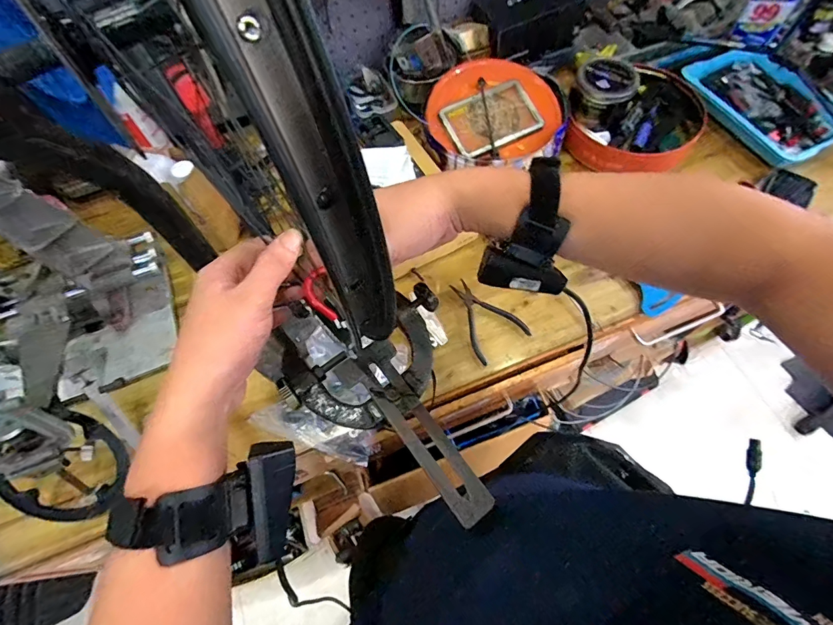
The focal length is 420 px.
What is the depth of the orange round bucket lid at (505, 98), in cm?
84.5
